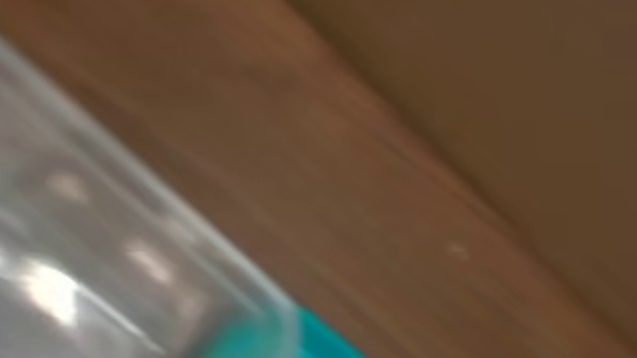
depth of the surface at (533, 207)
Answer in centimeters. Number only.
54.9
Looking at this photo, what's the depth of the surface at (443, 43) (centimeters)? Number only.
47.6
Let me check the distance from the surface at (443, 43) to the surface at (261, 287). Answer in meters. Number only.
0.270
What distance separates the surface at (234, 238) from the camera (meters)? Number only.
0.392
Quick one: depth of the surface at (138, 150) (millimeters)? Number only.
373
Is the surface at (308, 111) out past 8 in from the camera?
Yes
